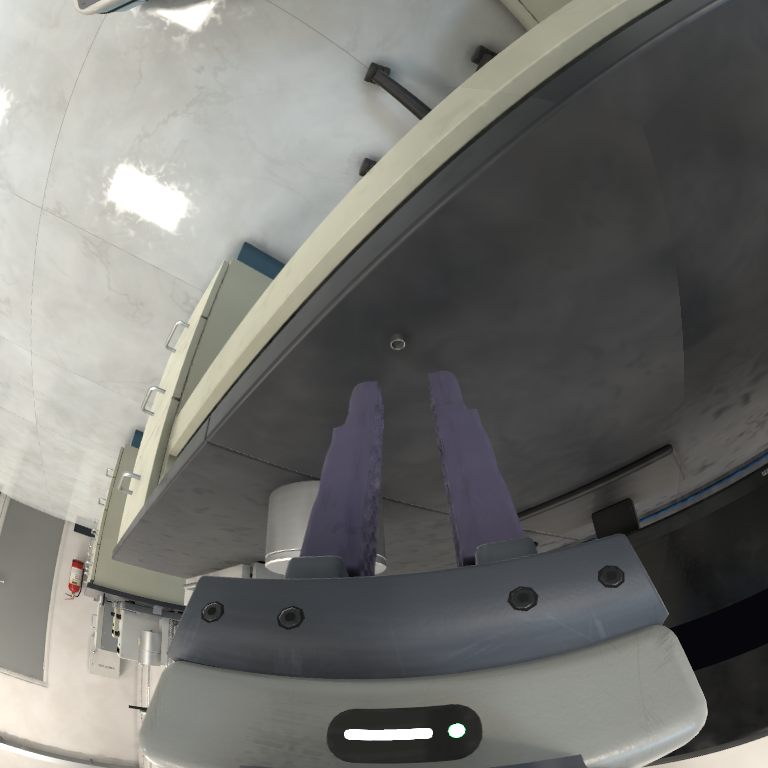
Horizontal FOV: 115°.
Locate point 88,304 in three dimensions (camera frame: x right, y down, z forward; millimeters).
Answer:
(-1044, -281, 1048)

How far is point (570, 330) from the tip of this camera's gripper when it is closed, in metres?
0.097

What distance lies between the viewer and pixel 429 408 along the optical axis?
23.5 centimetres

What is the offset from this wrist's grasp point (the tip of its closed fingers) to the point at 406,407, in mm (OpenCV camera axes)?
(4, 10, 65)

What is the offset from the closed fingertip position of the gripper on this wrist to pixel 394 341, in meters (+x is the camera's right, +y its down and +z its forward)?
(-0.005, -0.025, 0.015)

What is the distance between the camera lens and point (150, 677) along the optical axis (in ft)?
7.985

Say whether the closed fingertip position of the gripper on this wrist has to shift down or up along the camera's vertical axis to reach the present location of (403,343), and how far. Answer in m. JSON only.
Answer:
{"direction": "up", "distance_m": 0.024}

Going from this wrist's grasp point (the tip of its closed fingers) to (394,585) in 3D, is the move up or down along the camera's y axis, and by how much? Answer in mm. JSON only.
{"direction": "down", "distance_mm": 29}

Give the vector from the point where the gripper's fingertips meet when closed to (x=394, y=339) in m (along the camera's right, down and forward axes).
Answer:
(-0.005, -0.025, 0.013)

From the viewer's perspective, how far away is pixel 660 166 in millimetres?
109

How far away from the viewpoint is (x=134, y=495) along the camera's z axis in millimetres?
646

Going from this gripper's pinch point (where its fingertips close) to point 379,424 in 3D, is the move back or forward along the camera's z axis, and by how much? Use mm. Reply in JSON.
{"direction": "back", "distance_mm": 23}

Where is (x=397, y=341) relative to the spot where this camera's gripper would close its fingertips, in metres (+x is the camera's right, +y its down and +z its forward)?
(-0.003, -0.025, 0.015)

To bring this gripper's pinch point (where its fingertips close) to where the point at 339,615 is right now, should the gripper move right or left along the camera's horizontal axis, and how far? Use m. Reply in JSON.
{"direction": "left", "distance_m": 0.017}

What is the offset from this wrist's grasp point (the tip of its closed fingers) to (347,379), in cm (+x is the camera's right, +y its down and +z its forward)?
(-3.0, -0.7, 4.1)

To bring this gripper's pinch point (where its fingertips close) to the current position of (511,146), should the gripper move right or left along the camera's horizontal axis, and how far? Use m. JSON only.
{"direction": "right", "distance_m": 0.035}

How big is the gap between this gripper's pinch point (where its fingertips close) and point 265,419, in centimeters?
11.1
